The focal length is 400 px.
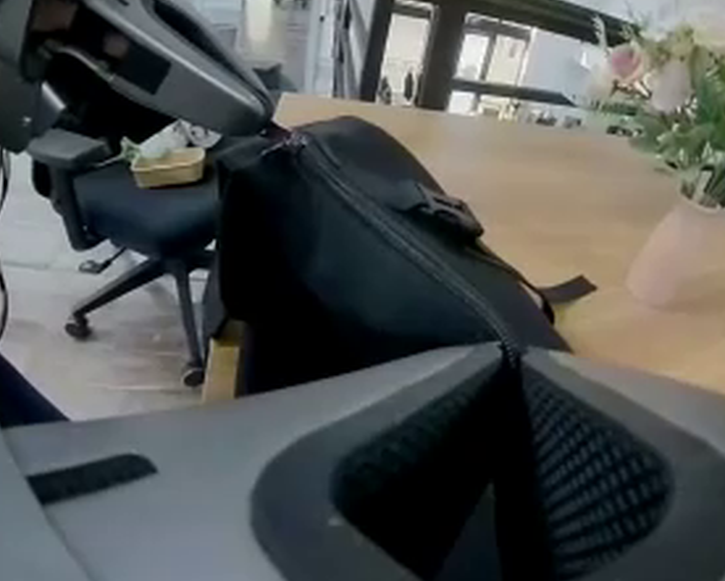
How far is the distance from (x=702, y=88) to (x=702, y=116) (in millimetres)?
28

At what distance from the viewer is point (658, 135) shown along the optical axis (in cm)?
24.9

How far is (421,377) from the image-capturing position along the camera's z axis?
0.100m

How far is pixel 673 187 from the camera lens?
56.6 cm

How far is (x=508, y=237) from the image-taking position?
43.5 cm

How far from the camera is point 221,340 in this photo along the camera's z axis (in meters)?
0.317

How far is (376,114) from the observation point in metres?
0.644

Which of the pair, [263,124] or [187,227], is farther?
[187,227]

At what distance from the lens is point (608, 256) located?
41.8 centimetres

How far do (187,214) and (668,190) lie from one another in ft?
3.378

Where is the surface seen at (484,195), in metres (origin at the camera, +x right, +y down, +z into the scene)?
(0.156, -0.120, 0.493)

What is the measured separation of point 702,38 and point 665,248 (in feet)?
0.731

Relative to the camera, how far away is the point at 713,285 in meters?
0.379

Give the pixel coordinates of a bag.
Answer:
(355, 258)

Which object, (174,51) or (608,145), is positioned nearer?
(174,51)

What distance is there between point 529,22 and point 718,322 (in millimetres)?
706

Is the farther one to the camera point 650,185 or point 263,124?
point 650,185

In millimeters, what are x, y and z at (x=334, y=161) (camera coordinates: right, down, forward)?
(-17, -67, 212)
